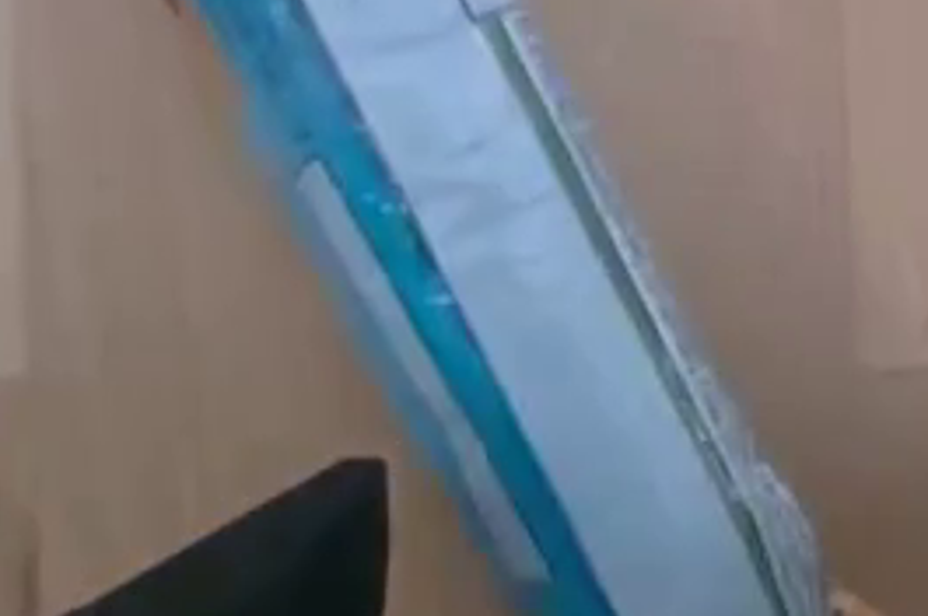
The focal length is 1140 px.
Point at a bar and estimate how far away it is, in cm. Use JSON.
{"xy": [453, 288], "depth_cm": 10.7}
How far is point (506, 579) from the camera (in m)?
0.113
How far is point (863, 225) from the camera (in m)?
0.134
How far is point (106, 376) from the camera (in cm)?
13.5
